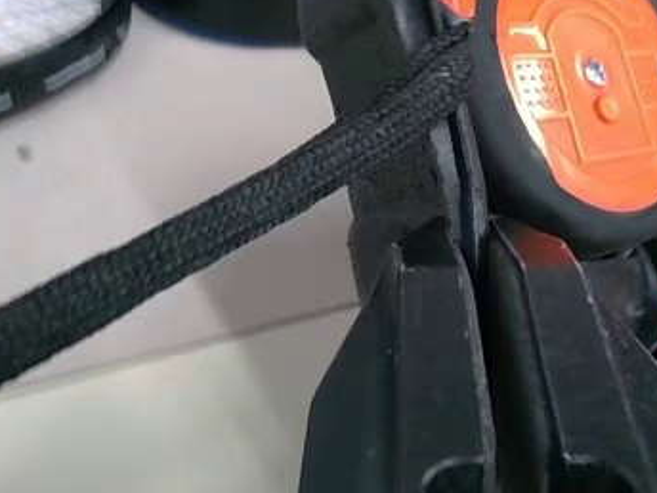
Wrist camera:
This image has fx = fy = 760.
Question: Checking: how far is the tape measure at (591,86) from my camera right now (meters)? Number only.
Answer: 0.113

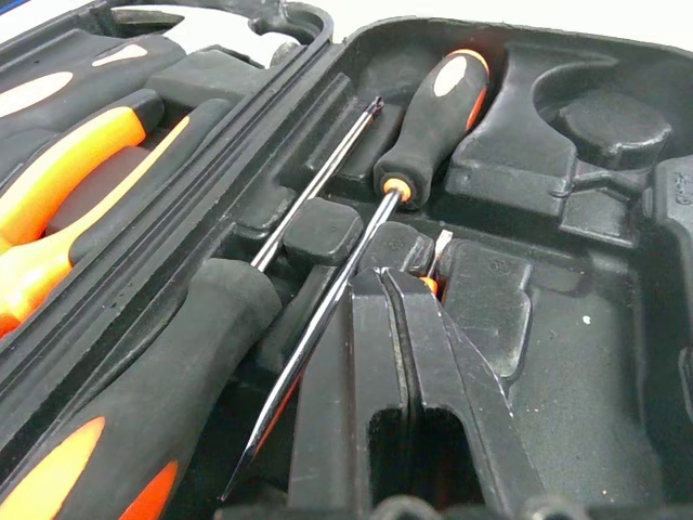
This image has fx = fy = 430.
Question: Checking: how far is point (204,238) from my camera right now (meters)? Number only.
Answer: 0.119

